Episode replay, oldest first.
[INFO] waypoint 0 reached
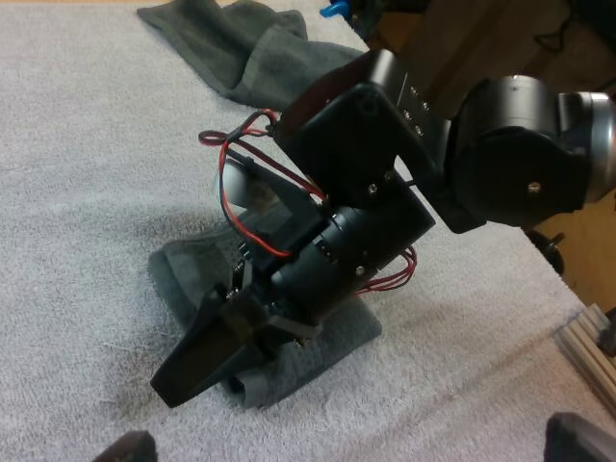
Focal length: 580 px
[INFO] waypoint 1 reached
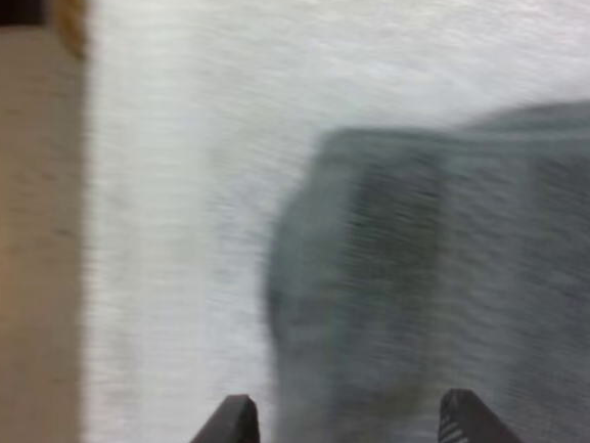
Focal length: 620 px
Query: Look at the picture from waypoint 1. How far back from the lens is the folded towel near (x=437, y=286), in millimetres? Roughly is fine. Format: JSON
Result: {"result_mm": 174}
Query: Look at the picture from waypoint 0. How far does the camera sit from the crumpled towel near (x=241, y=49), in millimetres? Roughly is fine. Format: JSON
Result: {"result_mm": 617}
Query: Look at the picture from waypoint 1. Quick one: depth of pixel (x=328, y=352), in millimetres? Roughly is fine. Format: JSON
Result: {"result_mm": 182}
